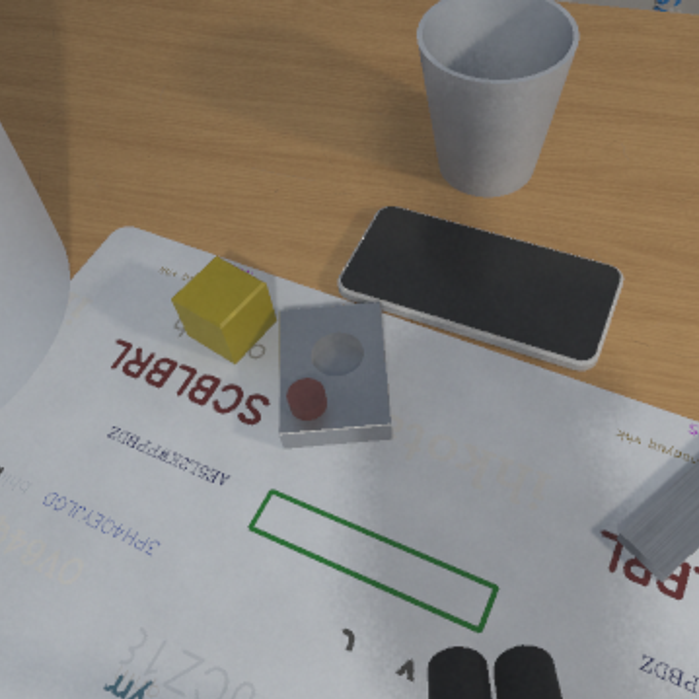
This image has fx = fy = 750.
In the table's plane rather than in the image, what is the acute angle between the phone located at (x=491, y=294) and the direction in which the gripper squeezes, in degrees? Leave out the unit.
23

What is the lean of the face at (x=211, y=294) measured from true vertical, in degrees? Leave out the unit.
90

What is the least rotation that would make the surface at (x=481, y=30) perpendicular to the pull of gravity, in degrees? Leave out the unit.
81

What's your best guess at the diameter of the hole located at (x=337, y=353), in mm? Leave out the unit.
27

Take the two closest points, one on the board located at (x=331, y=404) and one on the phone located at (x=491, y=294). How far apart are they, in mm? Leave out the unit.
4

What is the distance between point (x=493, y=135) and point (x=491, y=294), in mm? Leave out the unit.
88

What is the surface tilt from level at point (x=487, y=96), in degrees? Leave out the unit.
82

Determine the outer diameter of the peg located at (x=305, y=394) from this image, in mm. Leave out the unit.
19

